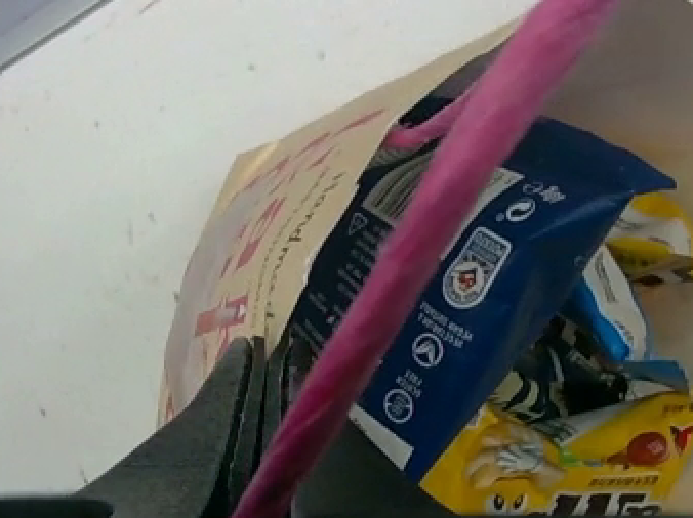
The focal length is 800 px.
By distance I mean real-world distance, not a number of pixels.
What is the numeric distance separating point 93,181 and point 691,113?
0.36m

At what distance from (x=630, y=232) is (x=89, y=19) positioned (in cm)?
39.9

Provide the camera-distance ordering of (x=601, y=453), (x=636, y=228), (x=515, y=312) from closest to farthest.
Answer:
1. (x=515, y=312)
2. (x=601, y=453)
3. (x=636, y=228)

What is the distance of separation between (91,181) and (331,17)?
7.11 inches

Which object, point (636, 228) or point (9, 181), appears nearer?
point (636, 228)

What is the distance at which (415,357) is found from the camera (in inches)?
6.68

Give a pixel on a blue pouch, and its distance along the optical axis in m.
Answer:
(482,275), 0.168 m

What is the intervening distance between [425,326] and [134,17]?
1.366ft

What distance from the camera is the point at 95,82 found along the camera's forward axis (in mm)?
510

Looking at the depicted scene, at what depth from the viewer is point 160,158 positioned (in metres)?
0.49

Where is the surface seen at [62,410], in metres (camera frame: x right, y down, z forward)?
(-0.170, 0.091, 0.469)

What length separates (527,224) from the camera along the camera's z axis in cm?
16.8

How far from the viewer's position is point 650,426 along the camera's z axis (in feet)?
0.80

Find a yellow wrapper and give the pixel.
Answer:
[575, 465]

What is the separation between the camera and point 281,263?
0.14 metres

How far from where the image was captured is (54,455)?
465mm

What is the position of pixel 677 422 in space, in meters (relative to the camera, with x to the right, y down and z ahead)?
(0.099, 0.049, 0.243)

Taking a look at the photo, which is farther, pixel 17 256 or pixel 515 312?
pixel 17 256

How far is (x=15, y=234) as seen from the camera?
1.639 ft
